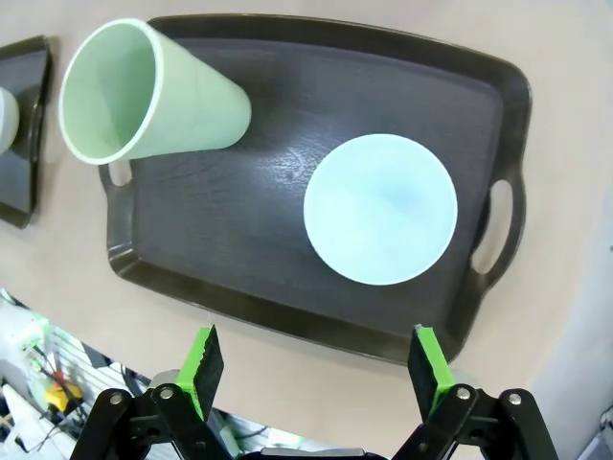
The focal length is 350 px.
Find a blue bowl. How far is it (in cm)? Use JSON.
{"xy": [380, 208], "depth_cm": 25.2}
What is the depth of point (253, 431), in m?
0.586
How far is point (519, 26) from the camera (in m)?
0.239
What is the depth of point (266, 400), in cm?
38.3
